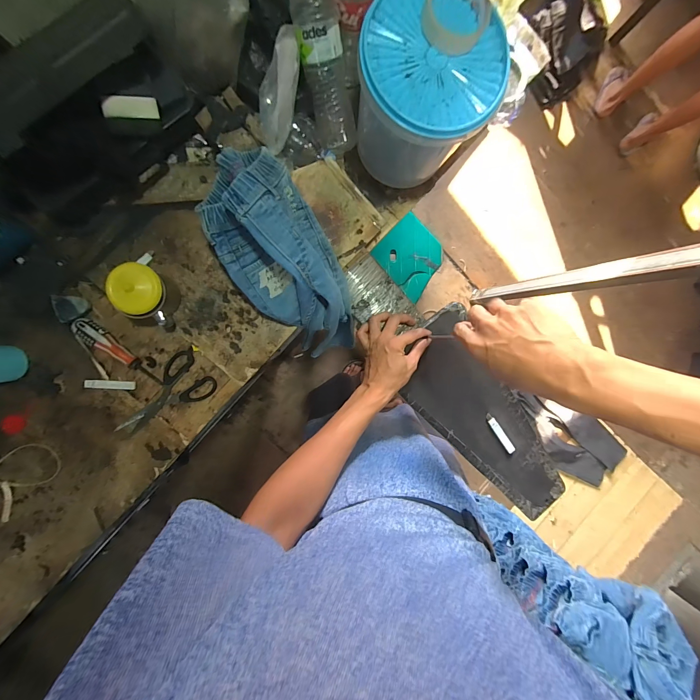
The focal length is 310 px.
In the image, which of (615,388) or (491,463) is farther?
(491,463)

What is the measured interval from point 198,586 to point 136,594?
1.80 inches

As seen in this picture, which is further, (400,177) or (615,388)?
(400,177)

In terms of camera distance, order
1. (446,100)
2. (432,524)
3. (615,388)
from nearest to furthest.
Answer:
(615,388) < (432,524) < (446,100)

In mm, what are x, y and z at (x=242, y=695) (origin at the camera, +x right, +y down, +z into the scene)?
(-62, 200, 180)

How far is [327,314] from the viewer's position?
21.39 inches

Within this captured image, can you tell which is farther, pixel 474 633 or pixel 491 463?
pixel 491 463

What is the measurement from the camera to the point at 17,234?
54.2 cm

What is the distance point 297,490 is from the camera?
419 millimetres

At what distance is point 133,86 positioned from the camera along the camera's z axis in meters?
0.483

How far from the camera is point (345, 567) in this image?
272mm

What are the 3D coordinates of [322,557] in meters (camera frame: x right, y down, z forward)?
(-0.025, 0.190, 0.285)

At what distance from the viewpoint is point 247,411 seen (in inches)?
56.68

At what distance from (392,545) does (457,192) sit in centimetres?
173.6

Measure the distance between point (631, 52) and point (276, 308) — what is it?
8.649ft

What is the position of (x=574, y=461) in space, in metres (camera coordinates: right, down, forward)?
(1.308, 0.650, 1.815)

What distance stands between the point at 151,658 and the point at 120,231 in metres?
0.628

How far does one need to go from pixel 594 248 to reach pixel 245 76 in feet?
6.405

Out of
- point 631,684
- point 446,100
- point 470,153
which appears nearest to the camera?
point 446,100

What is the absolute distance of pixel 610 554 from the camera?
192.9cm

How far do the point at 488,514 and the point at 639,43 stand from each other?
2.603 metres

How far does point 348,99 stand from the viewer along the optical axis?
520 mm

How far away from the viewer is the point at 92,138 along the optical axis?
0.474 meters
